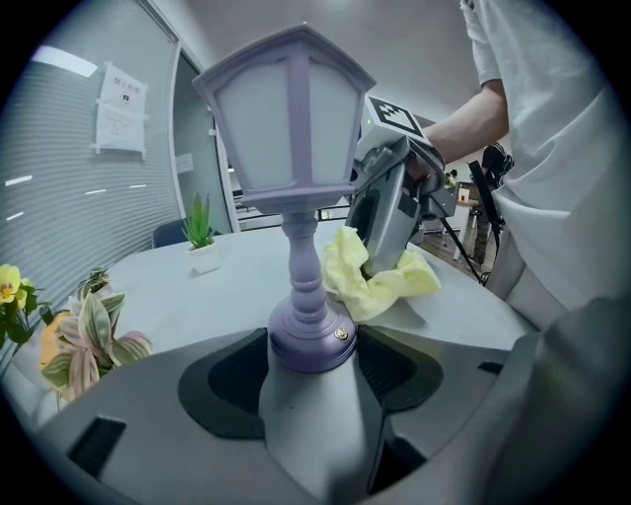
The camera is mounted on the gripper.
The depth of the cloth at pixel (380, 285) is 4.1 in.
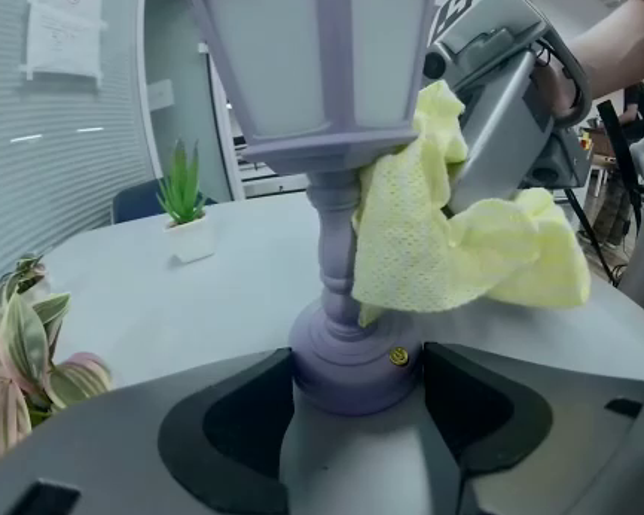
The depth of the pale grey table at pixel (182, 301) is 7.6 in.
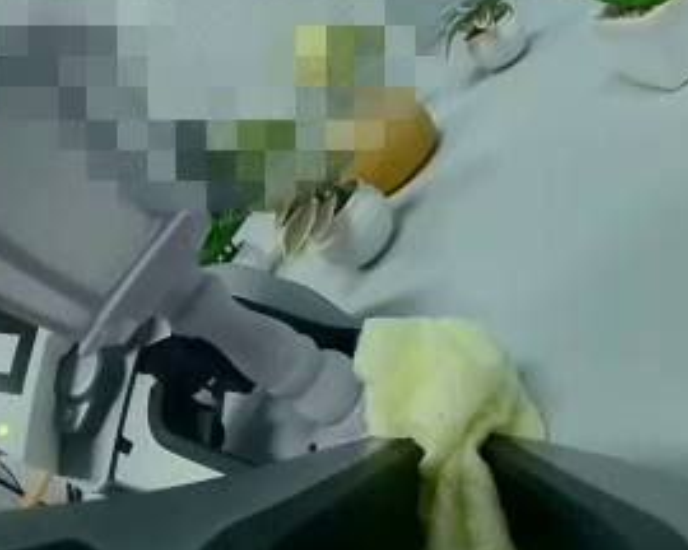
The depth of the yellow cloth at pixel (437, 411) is 4.0 in.
